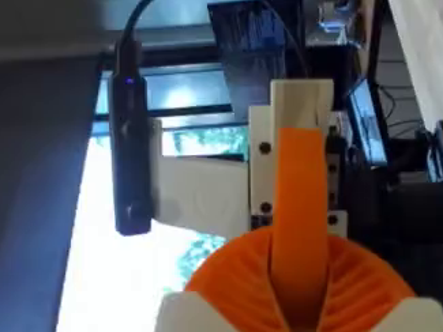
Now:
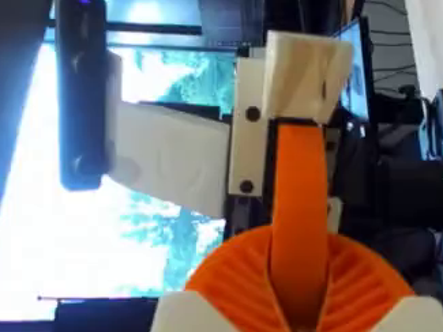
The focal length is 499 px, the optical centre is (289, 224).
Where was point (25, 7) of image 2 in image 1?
[75, 105]
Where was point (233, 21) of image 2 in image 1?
[259, 95]
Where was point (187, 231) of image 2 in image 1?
hidden
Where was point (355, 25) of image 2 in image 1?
[363, 82]
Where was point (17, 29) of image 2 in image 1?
[69, 124]
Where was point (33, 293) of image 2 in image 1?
out of view
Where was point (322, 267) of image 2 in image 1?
on the gripper
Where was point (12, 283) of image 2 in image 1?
out of view
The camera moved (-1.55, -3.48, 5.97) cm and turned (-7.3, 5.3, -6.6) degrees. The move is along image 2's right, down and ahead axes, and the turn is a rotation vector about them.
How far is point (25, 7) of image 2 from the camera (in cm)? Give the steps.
Same point in image 1: (75, 105)
Lens distortion: small
Corrected for the turn = (75, 105) rotated by (7.3, -5.3, 6.6) degrees = (28, -1)
Parallax in y = -1 − 7 = -8 px, too small to triangulate
Estimated depth ≈ 317.8 cm
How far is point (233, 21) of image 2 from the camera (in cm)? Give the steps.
Same point in image 1: (259, 95)
Lens distortion: small
Corrected for the turn = (259, 95) rotated by (7.3, -5.3, 6.6) degrees = (230, 18)
Parallax in x = 230 − 233 = -3 px, too small to triangulate
Estimated depth ≈ 205.3 cm
